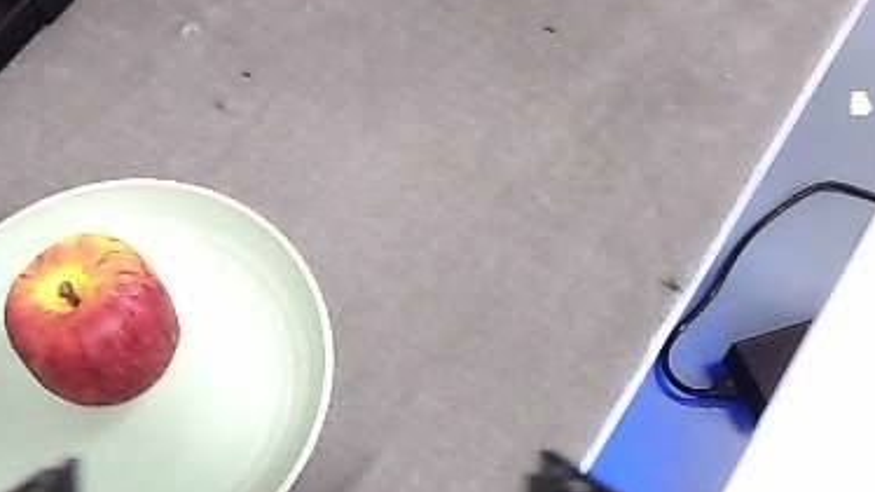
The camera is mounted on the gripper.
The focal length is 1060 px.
1. Not the length, the width: how wide is the apple seen at (92, 322)?
1. 113 mm
2. 68 mm
2
2. So how far is the apple seen at (92, 322) from the plate seen at (185, 462)?
1. 41 mm
2. 79 mm
2
3. How far does the plate seen at (185, 462) lie from the point of view of this shot?
1. 333 mm
2. 687 mm
3. 987 mm
4. 479 mm
4
4. Camera-to-apple seen at (92, 322) range?
1. 451 mm
2. 109 mm
3. 222 mm
4. 53 mm
1
